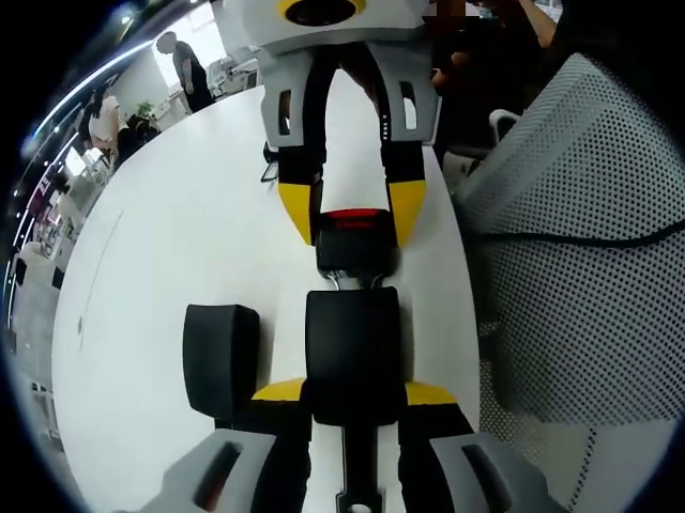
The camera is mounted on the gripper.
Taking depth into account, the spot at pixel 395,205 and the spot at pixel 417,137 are 4 cm apart.
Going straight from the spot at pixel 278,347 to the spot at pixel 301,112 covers 14 cm.
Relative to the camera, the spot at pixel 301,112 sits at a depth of 10 cm.
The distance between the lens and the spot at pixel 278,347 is 14 cm.
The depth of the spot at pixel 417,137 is 10 cm.
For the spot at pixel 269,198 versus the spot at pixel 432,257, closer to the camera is the spot at pixel 432,257.
